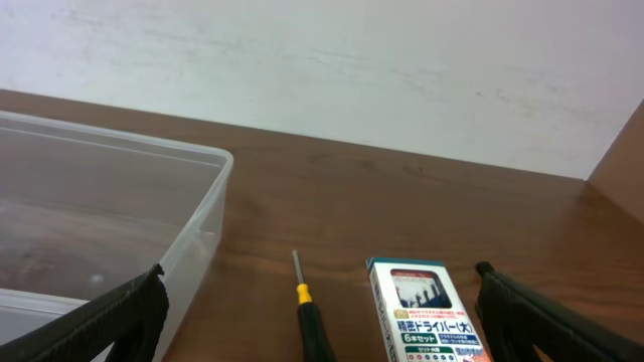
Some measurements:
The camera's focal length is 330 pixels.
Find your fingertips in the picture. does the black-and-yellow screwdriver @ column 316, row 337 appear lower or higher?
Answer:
The black-and-yellow screwdriver @ column 316, row 337 is lower in the picture.
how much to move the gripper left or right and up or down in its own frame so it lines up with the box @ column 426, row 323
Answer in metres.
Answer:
The gripper should go 0.089 metres to the right and 0.152 metres down.
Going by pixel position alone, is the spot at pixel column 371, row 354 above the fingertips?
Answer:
No.
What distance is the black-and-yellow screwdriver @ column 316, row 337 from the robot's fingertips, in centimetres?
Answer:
Close to 19.5 centimetres.
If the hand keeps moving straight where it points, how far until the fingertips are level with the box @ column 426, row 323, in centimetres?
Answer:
The box @ column 426, row 323 is 12.7 centimetres ahead.
